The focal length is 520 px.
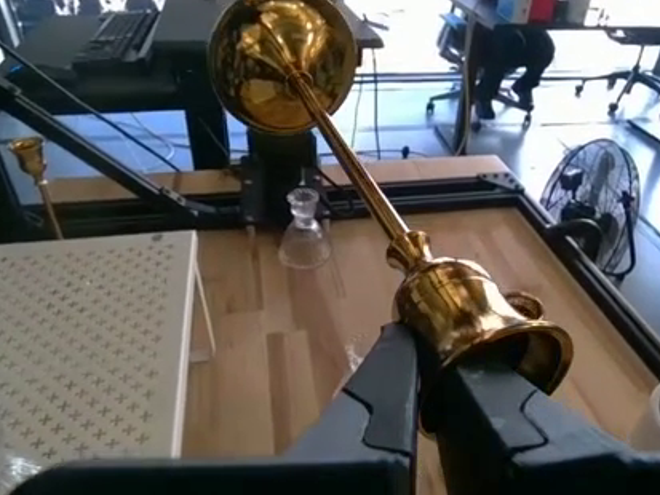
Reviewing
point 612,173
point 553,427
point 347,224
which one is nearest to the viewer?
point 553,427

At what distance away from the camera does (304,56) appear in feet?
0.69

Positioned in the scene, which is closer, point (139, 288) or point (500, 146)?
point (139, 288)

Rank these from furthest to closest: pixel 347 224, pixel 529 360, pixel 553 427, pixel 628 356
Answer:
1. pixel 347 224
2. pixel 628 356
3. pixel 529 360
4. pixel 553 427

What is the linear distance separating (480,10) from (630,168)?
1.15m

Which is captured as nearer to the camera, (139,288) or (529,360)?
(529,360)

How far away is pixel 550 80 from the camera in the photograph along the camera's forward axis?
3.96m

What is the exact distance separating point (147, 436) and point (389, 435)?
0.29m

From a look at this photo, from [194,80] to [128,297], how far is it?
2.623ft

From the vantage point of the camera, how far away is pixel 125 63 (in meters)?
1.11

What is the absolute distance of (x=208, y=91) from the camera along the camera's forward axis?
3.672ft

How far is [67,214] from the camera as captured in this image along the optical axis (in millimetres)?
781

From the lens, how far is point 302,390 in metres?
0.53

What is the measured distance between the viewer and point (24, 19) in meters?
3.63

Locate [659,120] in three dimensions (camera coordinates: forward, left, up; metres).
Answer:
(3.505, -2.371, 0.918)

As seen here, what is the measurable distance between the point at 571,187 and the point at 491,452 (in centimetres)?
196.4

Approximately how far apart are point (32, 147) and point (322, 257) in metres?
0.35

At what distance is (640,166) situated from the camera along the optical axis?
299.9 cm

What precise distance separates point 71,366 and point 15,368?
3.5 centimetres

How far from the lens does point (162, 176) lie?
88.7cm

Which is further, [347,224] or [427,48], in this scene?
[427,48]

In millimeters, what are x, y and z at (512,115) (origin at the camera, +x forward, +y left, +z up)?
(3524, -1279, 922)

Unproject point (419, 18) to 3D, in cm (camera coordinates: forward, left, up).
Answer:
(344.0, -60.6, 153.6)
